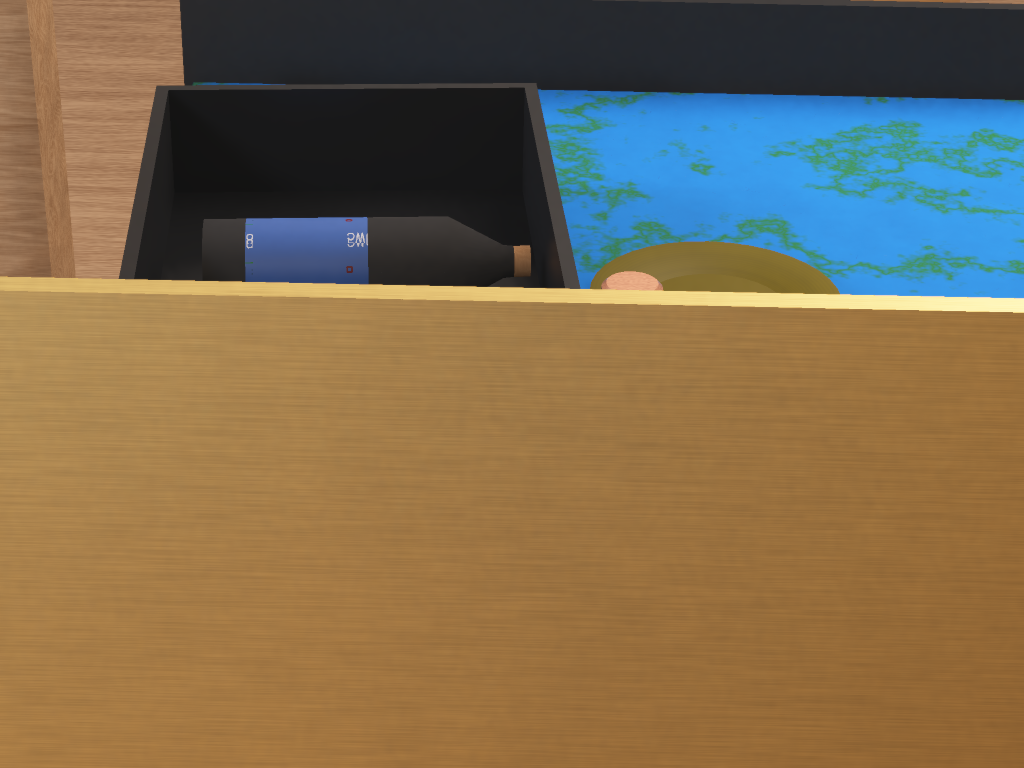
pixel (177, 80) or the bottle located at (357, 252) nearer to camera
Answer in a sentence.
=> Comparing pixel (177, 80) and the bottle located at (357, 252), the smaller distance from the camera belongs to the bottle located at (357, 252).
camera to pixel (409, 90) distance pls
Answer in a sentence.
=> The distance between the camera and pixel (409, 90) comes out to 232 centimetres.
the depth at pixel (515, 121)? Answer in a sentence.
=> From the viewpoint of this photo, pixel (515, 121) is 234 centimetres away.
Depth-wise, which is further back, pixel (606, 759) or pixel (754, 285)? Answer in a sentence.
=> Of pixel (606, 759) and pixel (754, 285), the one with the larger depth is pixel (754, 285).
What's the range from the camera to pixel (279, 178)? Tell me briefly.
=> The depth of pixel (279, 178) is 236 centimetres.
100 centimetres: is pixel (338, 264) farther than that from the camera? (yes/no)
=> Yes
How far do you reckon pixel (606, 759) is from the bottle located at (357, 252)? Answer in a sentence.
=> The estimated distance from the bottle located at (357, 252) to pixel (606, 759) is 67 centimetres.
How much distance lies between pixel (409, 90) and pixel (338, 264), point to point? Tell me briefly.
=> Pixel (409, 90) and pixel (338, 264) are 32 centimetres apart.
